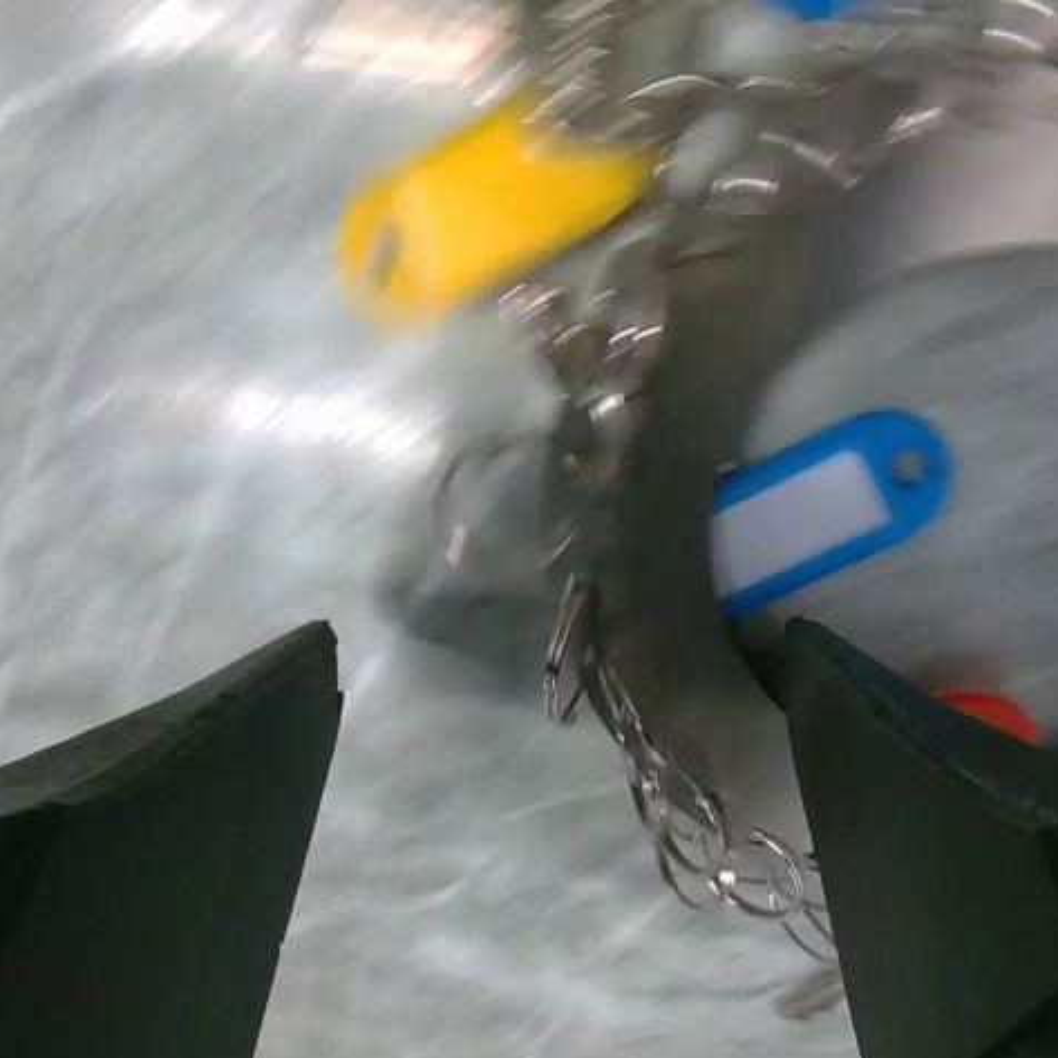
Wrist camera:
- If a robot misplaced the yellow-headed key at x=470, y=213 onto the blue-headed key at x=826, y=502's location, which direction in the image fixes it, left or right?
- Left
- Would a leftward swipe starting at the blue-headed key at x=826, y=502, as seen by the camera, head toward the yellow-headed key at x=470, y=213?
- Yes
